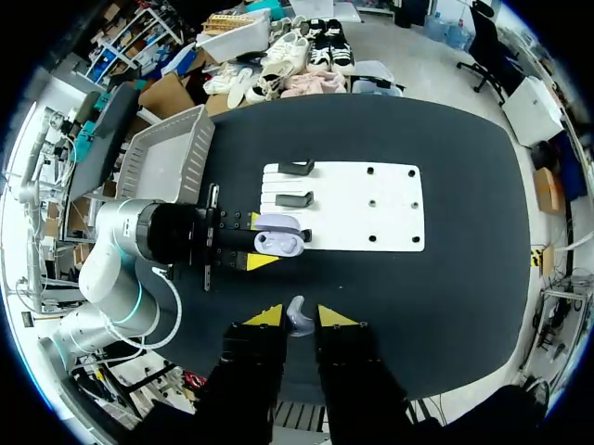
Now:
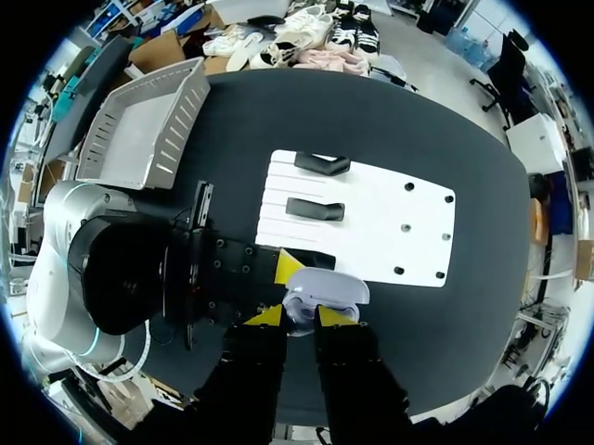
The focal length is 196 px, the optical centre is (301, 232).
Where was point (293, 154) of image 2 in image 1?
[277, 165]
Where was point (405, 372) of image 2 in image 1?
[404, 341]
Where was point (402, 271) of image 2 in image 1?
[374, 238]
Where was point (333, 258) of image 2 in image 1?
[309, 231]
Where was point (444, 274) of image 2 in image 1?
[419, 239]
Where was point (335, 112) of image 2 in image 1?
[306, 128]
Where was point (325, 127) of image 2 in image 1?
[299, 141]
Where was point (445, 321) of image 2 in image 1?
[435, 285]
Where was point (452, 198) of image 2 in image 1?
[414, 172]
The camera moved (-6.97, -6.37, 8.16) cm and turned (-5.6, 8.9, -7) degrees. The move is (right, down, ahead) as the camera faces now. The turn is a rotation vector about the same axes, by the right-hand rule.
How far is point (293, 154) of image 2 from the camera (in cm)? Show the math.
Match in image 1: (277, 165)
Lens distortion: small
Without the rotation = (277, 165) rotated by (5.6, -8.9, 7) degrees = (254, 136)
Disparity in x = 254 - 293 = -39 px
Pixels from centre = 254 - 301 = -47 px
Depth = (focal length × move right - pixels from centre × move ahead) / disparity = (196 × (-6.97) - (-47) × 8.16) / (-39) = (-1366.12 - (-383.52)) / (-39) = -982.6 / (-39) = 25.2 cm
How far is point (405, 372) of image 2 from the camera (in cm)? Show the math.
Match in image 1: (404, 341)
Lens distortion: too large to triangulate
Depth by eye ≈ 25.7 cm
